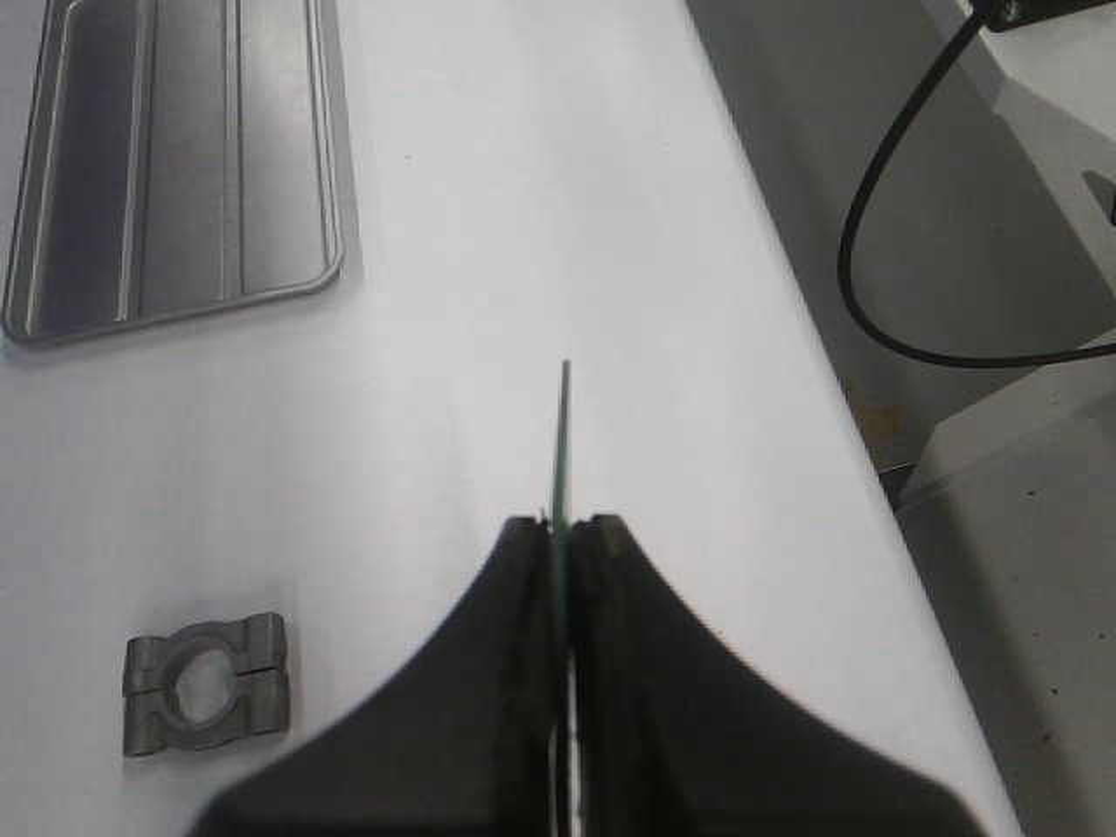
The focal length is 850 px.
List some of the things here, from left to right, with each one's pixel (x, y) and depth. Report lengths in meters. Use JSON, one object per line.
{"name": "gray divided tray", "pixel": [178, 163], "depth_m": 0.404}
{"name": "gray metal clamp", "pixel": [255, 646], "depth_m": 0.288}

